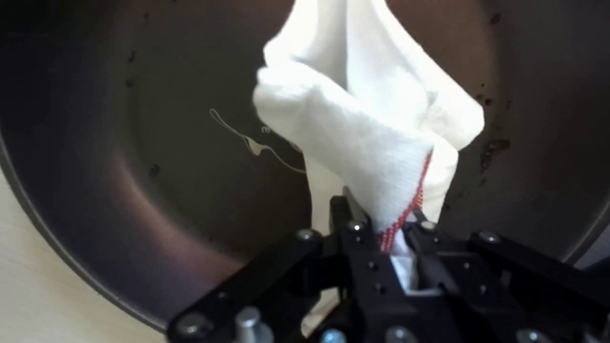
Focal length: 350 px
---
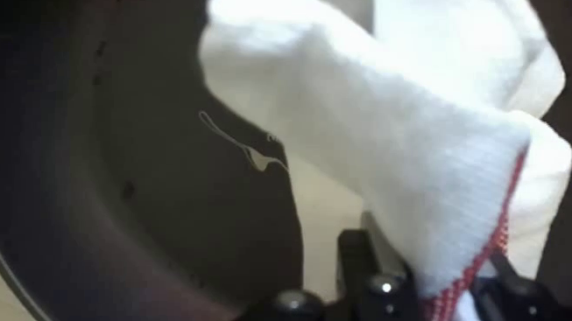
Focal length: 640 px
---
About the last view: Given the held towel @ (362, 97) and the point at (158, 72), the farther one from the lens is the point at (158, 72).
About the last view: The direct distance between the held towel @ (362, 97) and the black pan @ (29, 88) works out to 20.5 centimeters.
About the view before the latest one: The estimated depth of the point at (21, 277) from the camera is 28.4 centimeters.
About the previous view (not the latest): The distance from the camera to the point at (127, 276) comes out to 22.6 centimeters.
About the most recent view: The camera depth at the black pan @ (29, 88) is 29.0 centimeters.
